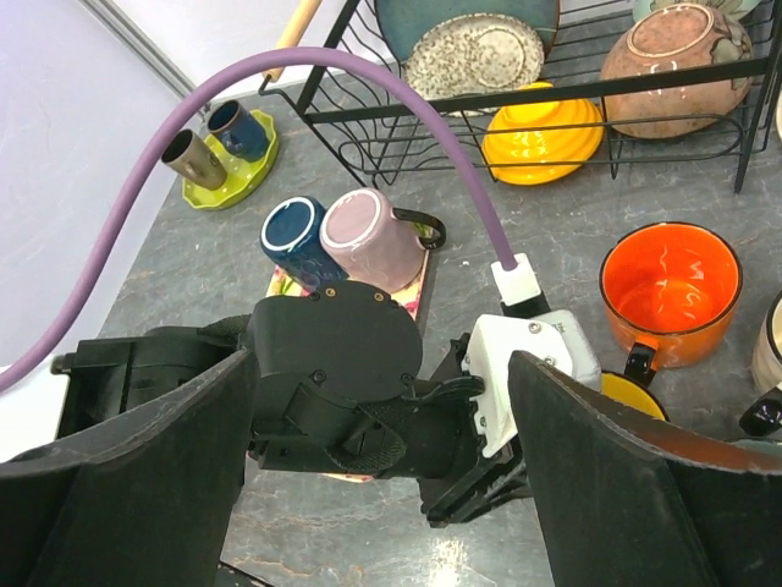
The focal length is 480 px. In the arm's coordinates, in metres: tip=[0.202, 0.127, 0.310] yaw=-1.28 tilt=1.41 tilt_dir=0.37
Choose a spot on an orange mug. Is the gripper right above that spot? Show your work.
Orange mug: pixel (671, 295)
Spot straight below the gripper: (486, 436)
Error right in the picture ≈ 0.121 m
Error up in the picture ≈ 0.135 m
Picture right, in the arm's axes = (cos(yaw), sin(yaw)) = (cos(-1.28), sin(-1.28)) = (0.287, -0.958)
Picture up, in the arm's axes = (-sin(yaw), cos(yaw)) = (0.958, 0.287)
Move = error right * picture right + error up * picture up = 0.121 * (0.287, -0.958) + 0.135 * (0.958, 0.287) = (0.164, -0.077) m
New position = tip + move = (0.202, 0.127) + (0.164, -0.077) = (0.366, 0.050) m
Distance to move = sqrt(0.164^2 + (-0.077)^2) = 0.181 m
Lined up (within 0.02 m)? 0.181 >= 0.02, so no
